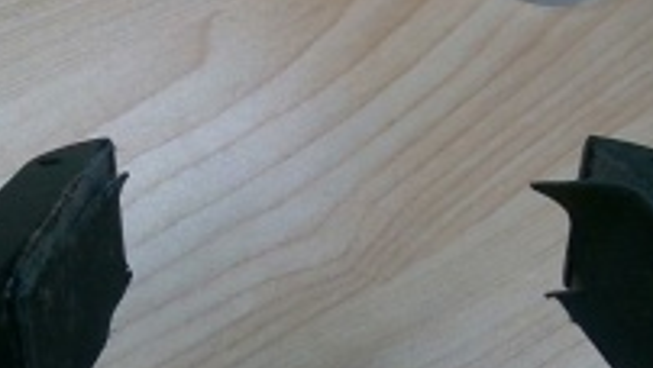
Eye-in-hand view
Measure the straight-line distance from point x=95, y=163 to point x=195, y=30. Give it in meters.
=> Straight line: 0.098 m.
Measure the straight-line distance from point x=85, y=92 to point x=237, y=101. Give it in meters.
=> Straight line: 0.038 m.
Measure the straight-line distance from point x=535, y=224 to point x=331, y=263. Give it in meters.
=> Straight line: 0.052 m.
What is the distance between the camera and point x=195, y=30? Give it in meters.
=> I'd say 0.186 m.
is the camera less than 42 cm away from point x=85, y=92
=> Yes.
